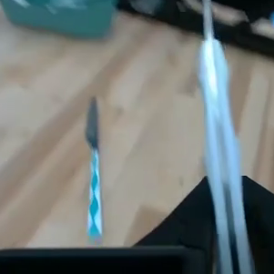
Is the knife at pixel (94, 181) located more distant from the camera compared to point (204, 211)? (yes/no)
Yes
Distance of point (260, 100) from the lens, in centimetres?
50.5 cm
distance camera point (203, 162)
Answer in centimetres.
40.3 cm
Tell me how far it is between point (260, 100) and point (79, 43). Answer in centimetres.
35.1 cm
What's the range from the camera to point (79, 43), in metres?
0.584 m
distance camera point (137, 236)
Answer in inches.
12.9 in
